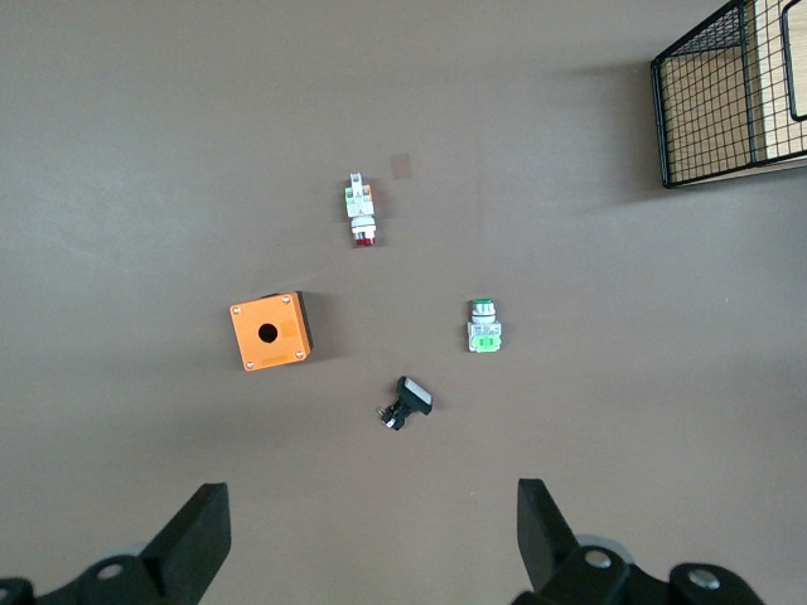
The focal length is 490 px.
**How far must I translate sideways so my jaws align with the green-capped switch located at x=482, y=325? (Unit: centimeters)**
Right: 10.1 cm.

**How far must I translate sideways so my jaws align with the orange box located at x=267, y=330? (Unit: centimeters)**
Left: 14.9 cm.

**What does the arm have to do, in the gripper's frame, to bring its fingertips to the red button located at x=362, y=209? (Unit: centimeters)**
Left: 4.3 cm, up: 14.1 cm and forward: 42.0 cm.

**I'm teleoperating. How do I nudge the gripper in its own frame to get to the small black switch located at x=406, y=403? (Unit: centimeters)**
Right: 0.9 cm, down: 9.5 cm and forward: 43.5 cm.

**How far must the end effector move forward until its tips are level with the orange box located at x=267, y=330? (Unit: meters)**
0.393 m.

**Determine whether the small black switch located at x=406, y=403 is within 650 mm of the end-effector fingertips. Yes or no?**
Yes.

